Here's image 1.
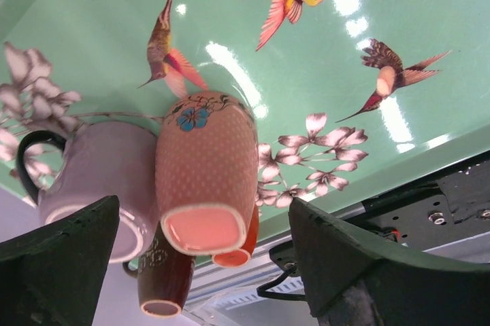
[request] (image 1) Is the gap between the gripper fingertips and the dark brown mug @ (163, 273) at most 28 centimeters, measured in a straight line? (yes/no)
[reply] Yes
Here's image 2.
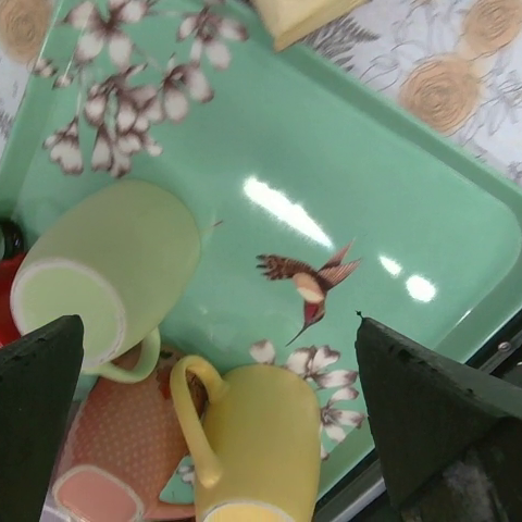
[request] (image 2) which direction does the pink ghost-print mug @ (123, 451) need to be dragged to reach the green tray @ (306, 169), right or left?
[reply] right
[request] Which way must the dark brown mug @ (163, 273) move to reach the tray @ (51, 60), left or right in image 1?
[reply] left
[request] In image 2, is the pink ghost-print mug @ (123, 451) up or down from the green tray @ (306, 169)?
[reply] down
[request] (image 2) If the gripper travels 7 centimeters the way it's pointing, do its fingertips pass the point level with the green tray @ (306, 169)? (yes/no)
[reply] No
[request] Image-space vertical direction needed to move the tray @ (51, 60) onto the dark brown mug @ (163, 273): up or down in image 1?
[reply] down
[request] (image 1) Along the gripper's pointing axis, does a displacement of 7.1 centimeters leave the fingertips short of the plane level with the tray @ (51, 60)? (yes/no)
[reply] Yes
